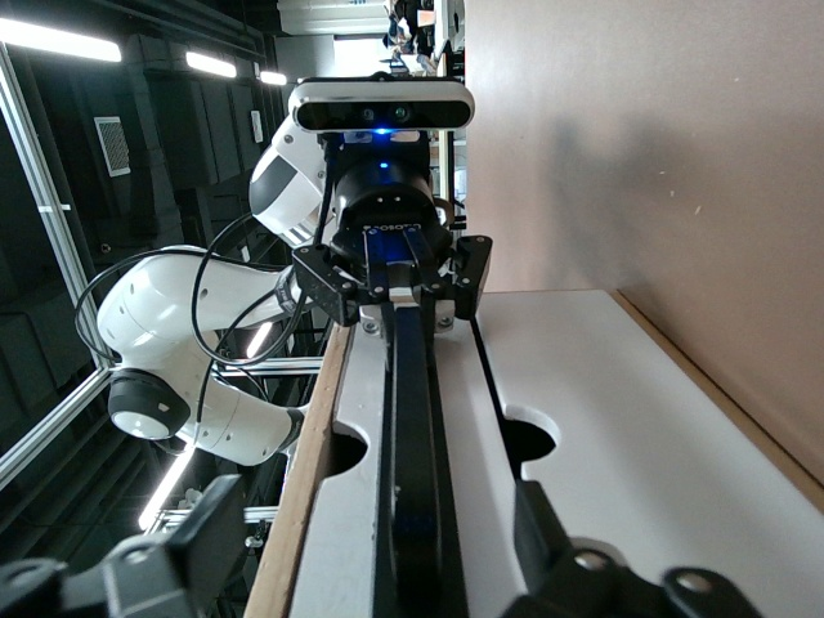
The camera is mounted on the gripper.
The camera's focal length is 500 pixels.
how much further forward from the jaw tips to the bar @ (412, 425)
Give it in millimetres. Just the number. 11
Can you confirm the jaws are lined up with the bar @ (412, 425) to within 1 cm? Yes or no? No.
